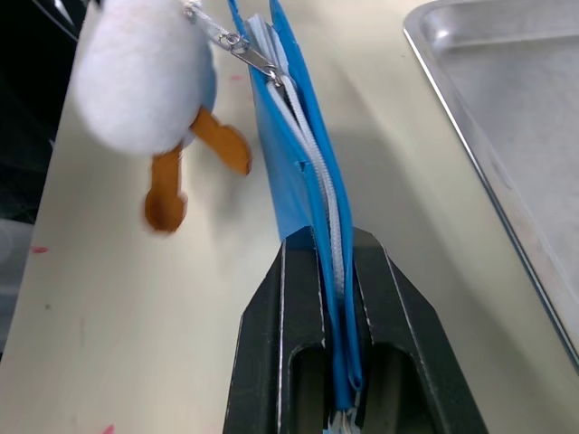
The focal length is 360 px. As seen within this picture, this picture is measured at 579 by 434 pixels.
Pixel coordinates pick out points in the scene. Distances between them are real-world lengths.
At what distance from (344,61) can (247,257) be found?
165 millimetres

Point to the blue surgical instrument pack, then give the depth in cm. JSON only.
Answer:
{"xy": [295, 154], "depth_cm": 9.2}

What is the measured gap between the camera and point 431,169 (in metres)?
0.188

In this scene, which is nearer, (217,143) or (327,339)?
(327,339)

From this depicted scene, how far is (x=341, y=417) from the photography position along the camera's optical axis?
0.207ft

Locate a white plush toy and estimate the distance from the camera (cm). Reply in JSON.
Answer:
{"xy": [145, 76], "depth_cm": 11.9}

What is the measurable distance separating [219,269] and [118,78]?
89mm

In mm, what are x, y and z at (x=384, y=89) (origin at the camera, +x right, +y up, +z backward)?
(63, 80, -231)

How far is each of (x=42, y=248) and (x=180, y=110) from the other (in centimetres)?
11.5

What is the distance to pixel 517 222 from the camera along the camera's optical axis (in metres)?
0.163

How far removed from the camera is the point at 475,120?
0.673 ft

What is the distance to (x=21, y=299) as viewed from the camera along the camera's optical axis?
16.3 centimetres

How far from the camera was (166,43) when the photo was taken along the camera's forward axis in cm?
12.2

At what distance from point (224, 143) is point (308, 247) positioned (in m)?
0.073

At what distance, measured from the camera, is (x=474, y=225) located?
16.7cm

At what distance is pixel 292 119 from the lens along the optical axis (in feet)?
0.330

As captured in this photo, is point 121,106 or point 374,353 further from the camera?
point 121,106

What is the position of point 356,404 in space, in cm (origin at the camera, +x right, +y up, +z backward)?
(1.2, -3.4, -6.3)

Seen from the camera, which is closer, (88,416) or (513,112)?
(88,416)

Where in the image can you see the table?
[126, 344]
